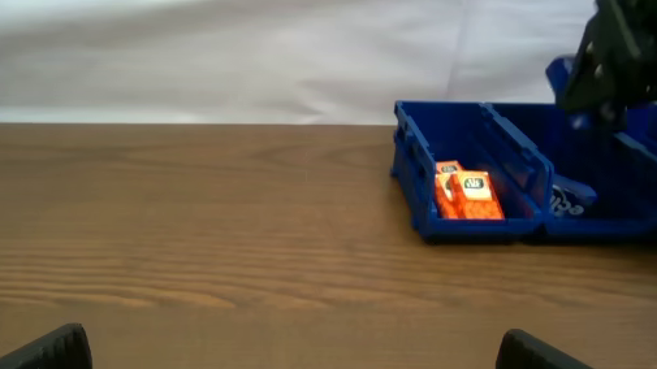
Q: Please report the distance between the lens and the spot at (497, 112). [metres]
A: 0.453 m.
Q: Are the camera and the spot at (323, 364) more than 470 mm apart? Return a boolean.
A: False
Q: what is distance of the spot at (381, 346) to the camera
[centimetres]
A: 29.2 cm.
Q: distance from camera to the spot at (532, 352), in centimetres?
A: 8.3 cm.
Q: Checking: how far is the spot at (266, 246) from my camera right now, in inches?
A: 14.8 in.
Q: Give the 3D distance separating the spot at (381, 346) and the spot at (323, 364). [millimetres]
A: 44 mm.
